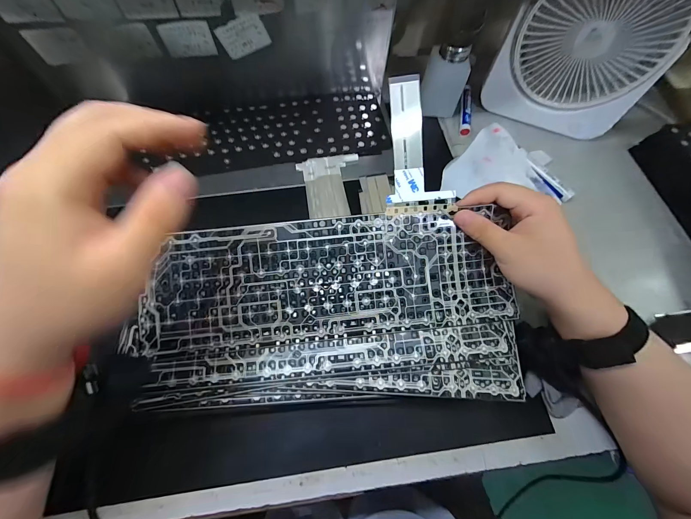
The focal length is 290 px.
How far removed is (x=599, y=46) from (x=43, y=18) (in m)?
0.659

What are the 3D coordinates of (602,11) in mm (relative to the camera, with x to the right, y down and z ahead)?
(293, -282, 330)

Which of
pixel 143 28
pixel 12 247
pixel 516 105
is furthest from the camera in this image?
pixel 516 105

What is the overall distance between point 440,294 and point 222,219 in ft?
0.974

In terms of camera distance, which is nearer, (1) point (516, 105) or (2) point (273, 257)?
(2) point (273, 257)

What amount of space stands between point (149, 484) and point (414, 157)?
0.368 meters

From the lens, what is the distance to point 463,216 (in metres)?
0.276

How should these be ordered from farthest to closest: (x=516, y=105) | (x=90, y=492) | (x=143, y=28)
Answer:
(x=516, y=105) > (x=143, y=28) > (x=90, y=492)

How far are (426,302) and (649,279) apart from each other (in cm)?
34.2

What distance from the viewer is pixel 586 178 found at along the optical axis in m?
0.461

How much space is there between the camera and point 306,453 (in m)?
0.276

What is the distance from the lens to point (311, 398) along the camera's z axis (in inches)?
10.66

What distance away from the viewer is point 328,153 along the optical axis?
418mm

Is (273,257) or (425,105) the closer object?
(273,257)

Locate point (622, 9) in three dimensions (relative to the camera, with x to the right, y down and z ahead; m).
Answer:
(0.307, -0.278, 0.322)

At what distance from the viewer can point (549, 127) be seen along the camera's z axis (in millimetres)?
453

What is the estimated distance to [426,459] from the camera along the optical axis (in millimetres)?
277

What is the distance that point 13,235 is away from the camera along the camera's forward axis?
0.398 ft

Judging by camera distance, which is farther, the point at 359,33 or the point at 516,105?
the point at 516,105

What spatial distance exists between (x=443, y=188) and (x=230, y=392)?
0.361 metres

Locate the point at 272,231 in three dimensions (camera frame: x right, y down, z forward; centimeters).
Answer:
(-7.1, -2.7, 28.3)

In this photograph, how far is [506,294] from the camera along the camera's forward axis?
0.295 m

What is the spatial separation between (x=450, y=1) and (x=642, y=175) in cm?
41.8
